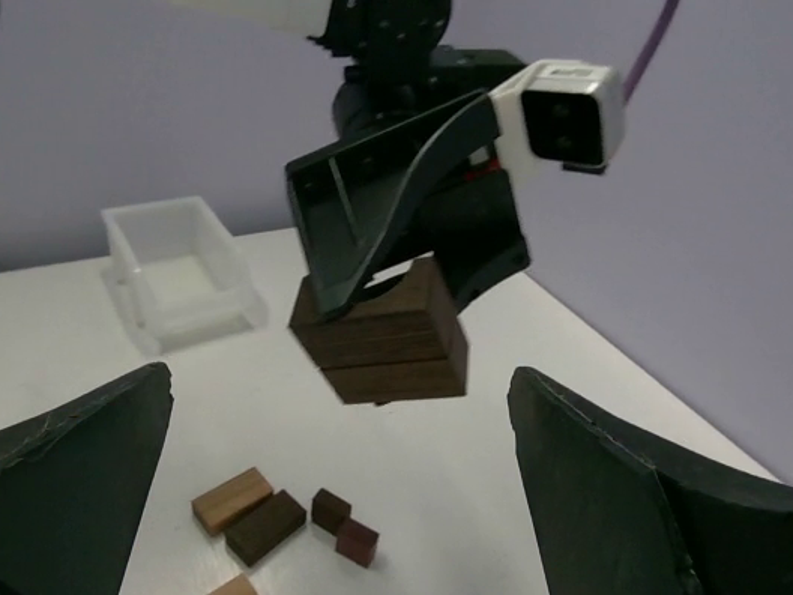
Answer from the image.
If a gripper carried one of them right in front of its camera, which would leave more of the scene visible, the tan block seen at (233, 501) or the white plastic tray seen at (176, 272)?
the tan block

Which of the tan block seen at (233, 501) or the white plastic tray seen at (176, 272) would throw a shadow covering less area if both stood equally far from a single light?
the tan block

